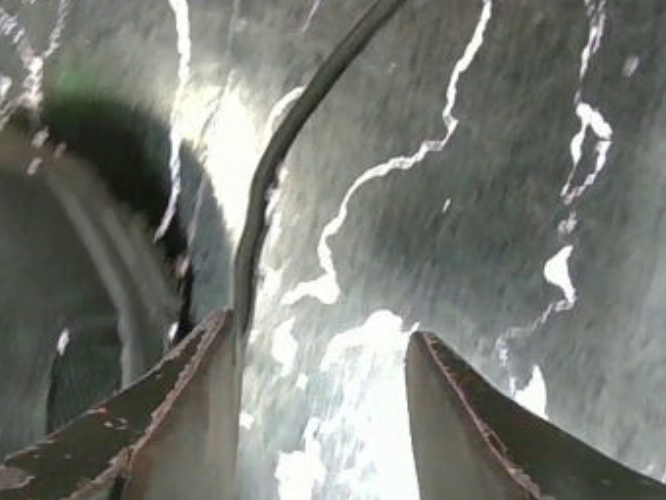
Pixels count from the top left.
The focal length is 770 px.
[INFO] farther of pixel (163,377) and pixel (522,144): Pixel (522,144).
